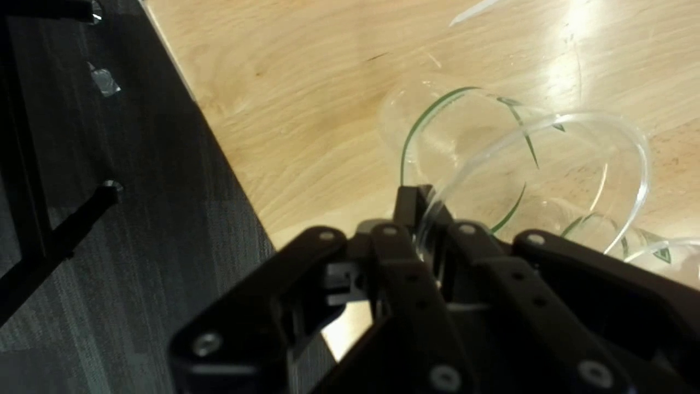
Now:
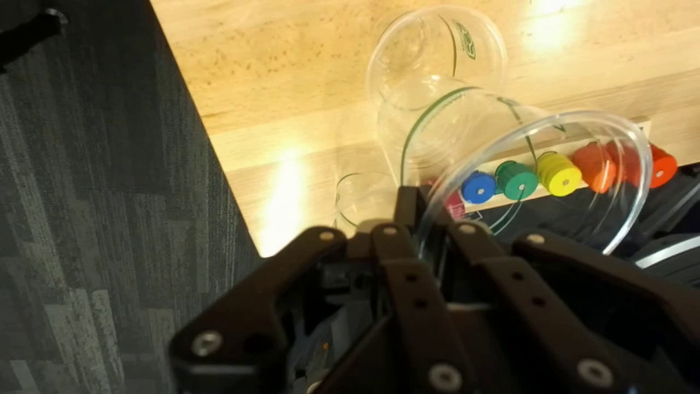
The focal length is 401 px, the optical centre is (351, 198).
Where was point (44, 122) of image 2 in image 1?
[102, 284]
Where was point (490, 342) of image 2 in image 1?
on the gripper
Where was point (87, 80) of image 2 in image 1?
[142, 237]
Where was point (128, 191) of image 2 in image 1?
hidden
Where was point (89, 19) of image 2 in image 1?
[143, 181]
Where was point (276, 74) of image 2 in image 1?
hidden
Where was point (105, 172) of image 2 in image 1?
[163, 323]
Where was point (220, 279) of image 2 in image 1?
out of view
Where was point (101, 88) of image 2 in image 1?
[156, 242]
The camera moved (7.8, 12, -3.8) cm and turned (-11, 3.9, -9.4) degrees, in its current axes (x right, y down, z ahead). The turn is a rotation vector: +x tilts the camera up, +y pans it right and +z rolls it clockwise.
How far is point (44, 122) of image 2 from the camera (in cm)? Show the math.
In image 1: (102, 284)
Lens distortion: small
With the camera's turn undone = (102, 284) rotated by (11, -3.9, 9.4) degrees = (61, 163)
Disparity in y = 163 − 122 = 41 px
Pixels from centre = 163 − 198 = -35 px
Depth = (focal length × move down − pixels from centre × move ahead) / disparity = (401 × 12 − (-35) × (-3.8)) / 41 = (4812 − 133) / 41 = 4679 / 41 = 114.1 cm
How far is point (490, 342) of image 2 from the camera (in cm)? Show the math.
In image 1: it moves with the camera, so can't triangulate
Estimated depth ≈ 8.3 cm
